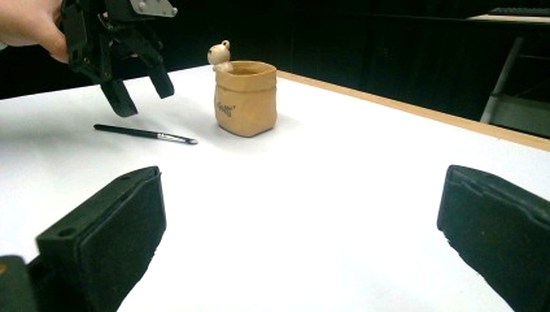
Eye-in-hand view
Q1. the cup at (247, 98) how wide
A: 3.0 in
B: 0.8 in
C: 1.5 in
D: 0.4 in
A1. A

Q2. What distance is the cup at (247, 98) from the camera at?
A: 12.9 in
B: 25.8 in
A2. A

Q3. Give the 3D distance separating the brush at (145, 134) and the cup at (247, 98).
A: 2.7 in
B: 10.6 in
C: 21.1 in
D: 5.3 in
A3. D

